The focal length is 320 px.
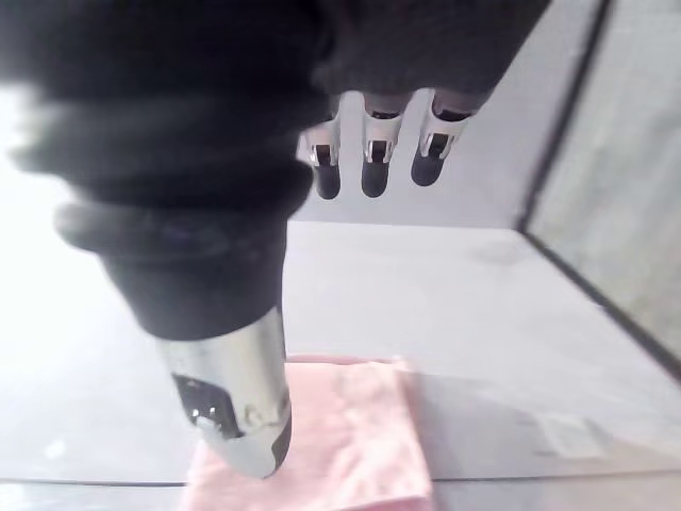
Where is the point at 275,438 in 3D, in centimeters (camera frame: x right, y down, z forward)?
(-1.5, 4.4, 8.3)

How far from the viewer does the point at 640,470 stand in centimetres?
54.6

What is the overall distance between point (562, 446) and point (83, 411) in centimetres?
90.1

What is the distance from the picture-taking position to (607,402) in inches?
25.95

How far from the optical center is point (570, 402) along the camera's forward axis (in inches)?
26.03

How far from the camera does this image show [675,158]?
2.522 ft

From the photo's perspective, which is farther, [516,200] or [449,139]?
[516,200]

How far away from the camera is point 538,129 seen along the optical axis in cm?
106.8

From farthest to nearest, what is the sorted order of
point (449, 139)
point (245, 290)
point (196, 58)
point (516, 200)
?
point (516, 200) > point (449, 139) > point (245, 290) > point (196, 58)

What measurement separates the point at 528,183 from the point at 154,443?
1.344m

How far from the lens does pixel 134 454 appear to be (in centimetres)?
55.2

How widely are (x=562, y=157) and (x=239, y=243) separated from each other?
139.2cm

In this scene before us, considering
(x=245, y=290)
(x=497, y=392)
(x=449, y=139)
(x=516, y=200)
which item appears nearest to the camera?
(x=245, y=290)

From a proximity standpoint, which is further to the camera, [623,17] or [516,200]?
[516,200]

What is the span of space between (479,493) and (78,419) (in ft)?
2.368

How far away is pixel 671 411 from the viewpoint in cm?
63.9

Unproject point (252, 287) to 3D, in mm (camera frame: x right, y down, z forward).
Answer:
(-15, 4, 61)

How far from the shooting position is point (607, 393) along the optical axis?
2.225 feet

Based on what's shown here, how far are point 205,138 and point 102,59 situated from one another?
0.044 feet

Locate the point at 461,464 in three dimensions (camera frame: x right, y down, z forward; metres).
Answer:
(0.227, 0.344, 0.558)

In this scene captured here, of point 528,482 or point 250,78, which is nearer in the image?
point 250,78

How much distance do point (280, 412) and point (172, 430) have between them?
638 mm

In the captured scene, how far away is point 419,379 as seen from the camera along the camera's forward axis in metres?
0.705
